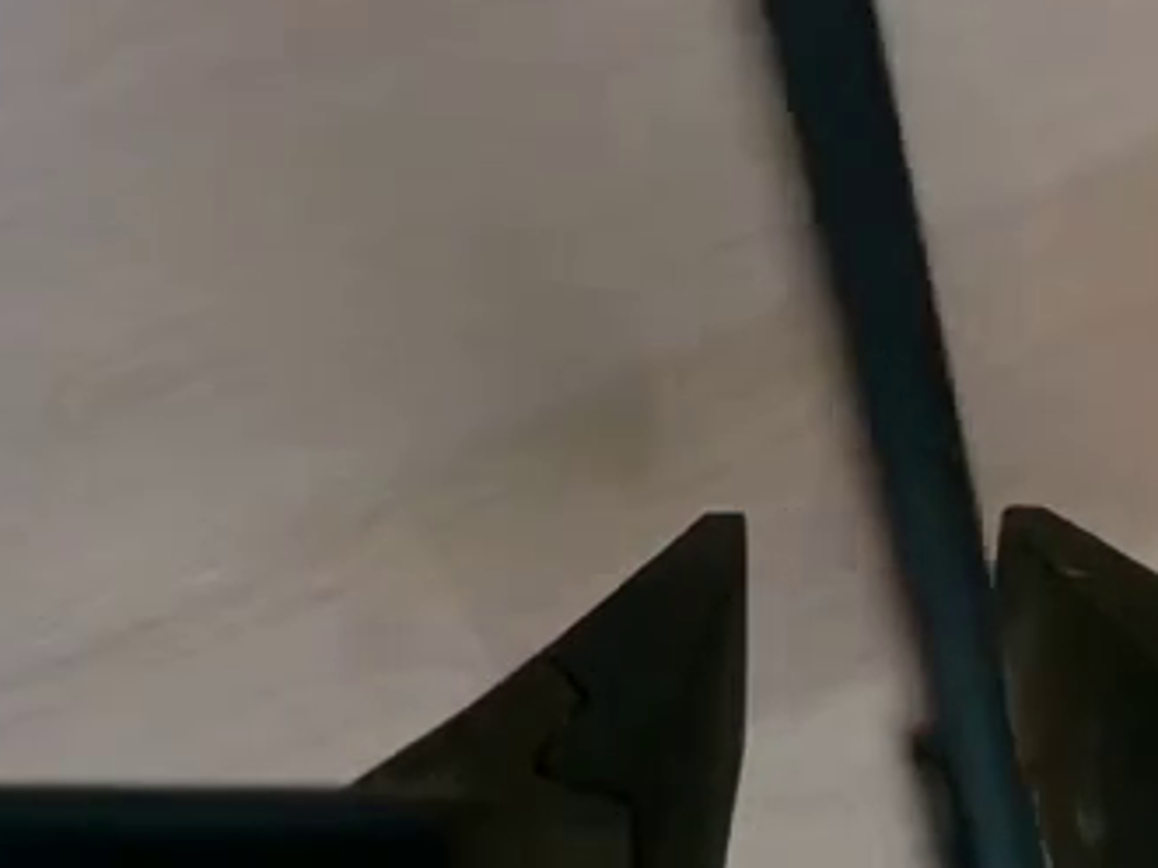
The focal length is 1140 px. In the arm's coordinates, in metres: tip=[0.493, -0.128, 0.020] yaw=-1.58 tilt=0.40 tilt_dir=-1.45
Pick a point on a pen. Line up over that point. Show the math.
Pen: pixel (879, 351)
Spot straight below the gripper: (770, 488)
Error right in the image ~ 0.011 m
Error up in the image ~ 0.016 m
Image right, in the arm's axes = (cos(yaw), sin(yaw)) = (cos(-1.58), sin(-1.58)) = (-0.009, -1.000)
Image up, in the arm's axes = (-sin(yaw), cos(yaw)) = (1.000, -0.009)
Move = error right * image right + error up * image up = 0.011 * (-0.009, -1.000) + 0.016 * (1.000, -0.009) = (0.016, -0.011) m
Goal = tip + move = (0.493, -0.128) + (0.016, -0.011) = (0.509, -0.139) m
Length of the move = sqrt(0.016**2 + (-0.011)**2) = 0.019 m
Already lined up (within 0.02 m)? 0.019 < 0.02, so yes
